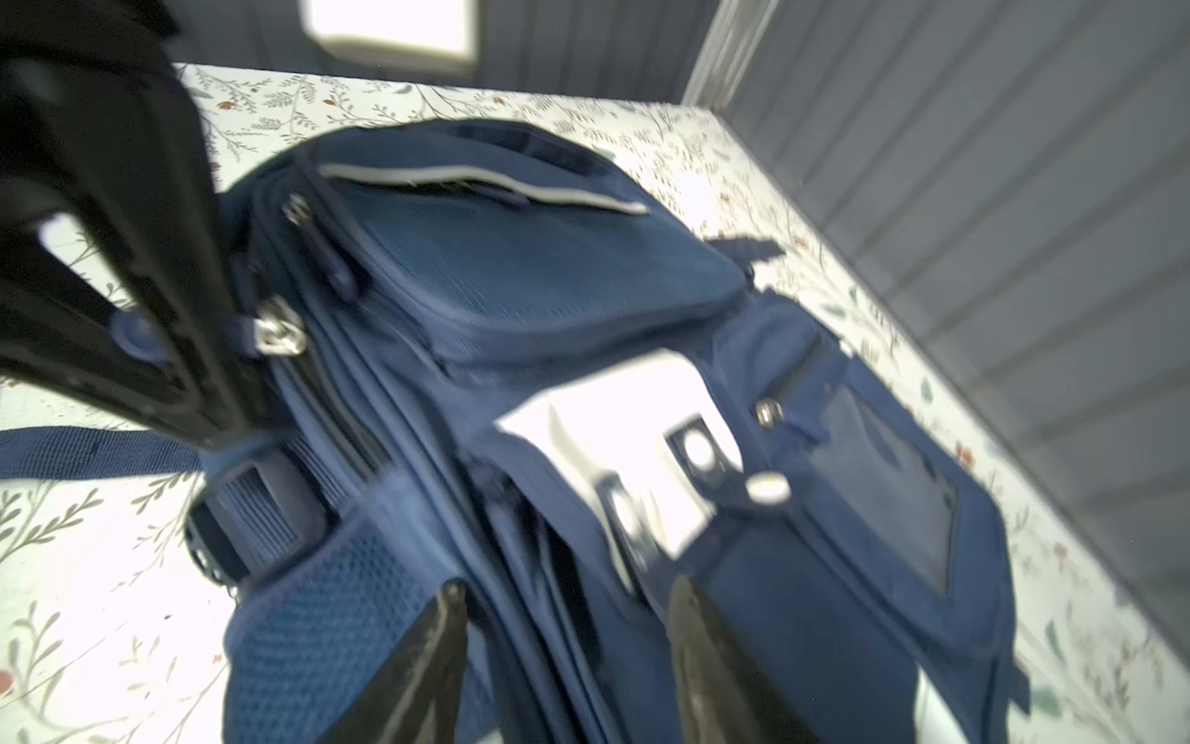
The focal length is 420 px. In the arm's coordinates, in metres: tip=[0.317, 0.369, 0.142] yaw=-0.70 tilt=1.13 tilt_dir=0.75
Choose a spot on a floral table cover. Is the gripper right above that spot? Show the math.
Floral table cover: pixel (113, 618)
Going straight down, the gripper lands at: (548, 616)
Offset right in the image ≈ -0.158 m
Offset up in the image ≈ 0.009 m
Image right, in the arm's axes = (cos(yaw), sin(yaw)) = (cos(-0.70), sin(-0.70)) = (0.765, -0.644)
Image up, in the arm's axes = (-sin(yaw), cos(yaw)) = (0.644, 0.765)
Move = offset right × image right + offset up × image up = -0.158 × (0.765, -0.644) + 0.009 × (0.644, 0.765) = (-0.115, 0.109) m
Goal = tip + move = (0.317, 0.369) + (-0.115, 0.109) = (0.202, 0.478) m
Distance to move = √((-0.115)² + 0.109²) = 0.158 m
Lined up (within 0.02 m)? 0.158 ≥ 0.02, so no
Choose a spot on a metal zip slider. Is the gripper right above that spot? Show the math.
Metal zip slider: pixel (279, 332)
Going straight down, the gripper lands at: (548, 616)
Offset right in the image ≈ -0.081 m
Offset up in the image ≈ 0.059 m
Image right, in the arm's axes = (cos(yaw), sin(yaw)) = (cos(-0.70), sin(-0.70)) = (0.765, -0.644)
Image up, in the arm's axes = (-sin(yaw), cos(yaw)) = (0.644, 0.765)
Move = offset right × image right + offset up × image up = -0.081 × (0.765, -0.644) + 0.059 × (0.644, 0.765) = (-0.024, 0.097) m
Goal = tip + move = (0.317, 0.369) + (-0.024, 0.097) = (0.293, 0.466) m
Distance to move = √((-0.024)² + 0.097²) = 0.100 m
Lined up (within 0.02 m)? 0.100 ≥ 0.02, so no
